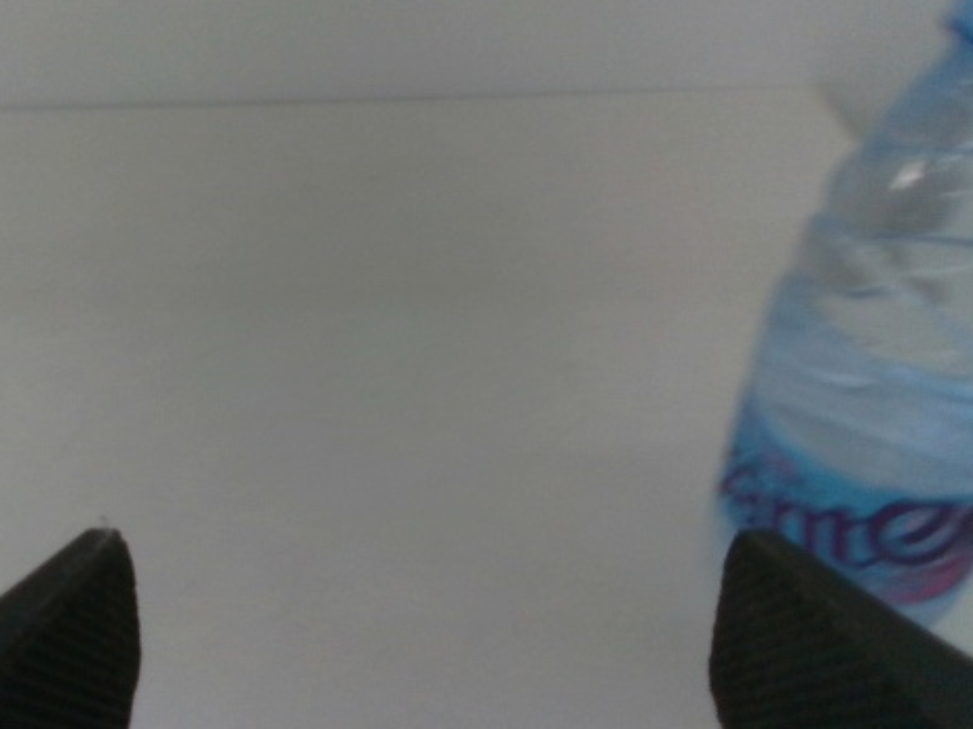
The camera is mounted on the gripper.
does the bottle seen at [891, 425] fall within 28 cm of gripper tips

yes

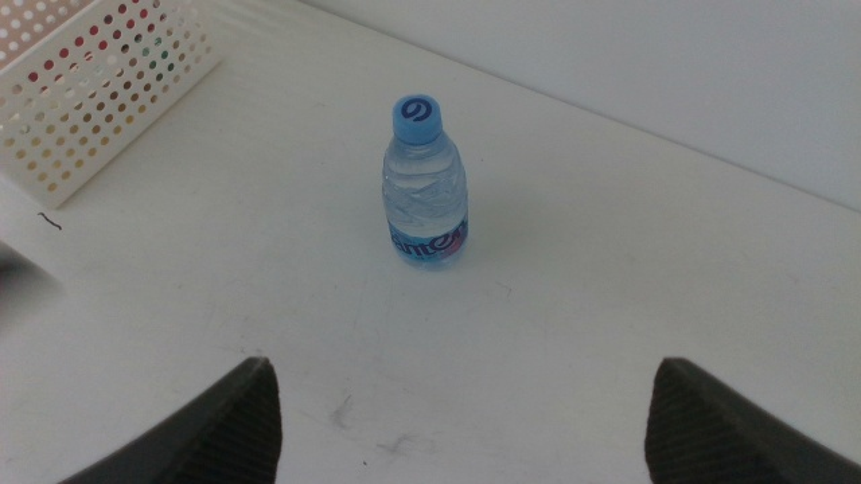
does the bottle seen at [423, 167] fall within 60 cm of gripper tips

yes

